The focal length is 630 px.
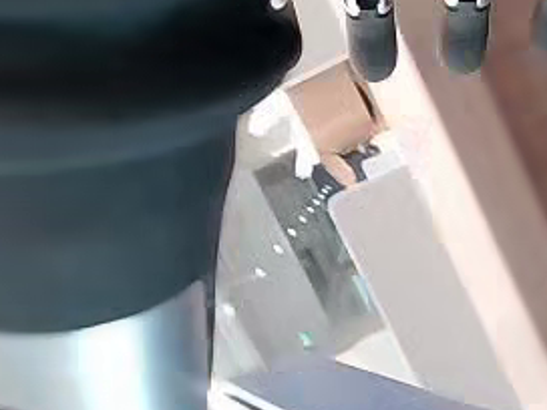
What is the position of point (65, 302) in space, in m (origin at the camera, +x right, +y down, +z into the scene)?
(-0.021, 0.010, 0.066)

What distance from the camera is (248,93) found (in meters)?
0.064

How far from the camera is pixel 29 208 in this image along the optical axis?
0.198ft

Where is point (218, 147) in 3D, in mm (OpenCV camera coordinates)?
(-6, -6, 66)

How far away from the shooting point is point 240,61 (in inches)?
2.48

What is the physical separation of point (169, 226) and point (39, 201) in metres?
0.013

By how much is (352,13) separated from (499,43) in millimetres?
253

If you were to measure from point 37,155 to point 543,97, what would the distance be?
38.8cm

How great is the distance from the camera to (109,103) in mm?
56

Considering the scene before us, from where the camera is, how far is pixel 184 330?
0.074 metres

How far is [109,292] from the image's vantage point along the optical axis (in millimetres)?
66

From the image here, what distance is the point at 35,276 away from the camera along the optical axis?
64mm

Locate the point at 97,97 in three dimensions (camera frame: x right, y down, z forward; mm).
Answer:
(-15, -9, 56)

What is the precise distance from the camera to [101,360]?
70mm

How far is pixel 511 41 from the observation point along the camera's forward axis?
38.2 centimetres
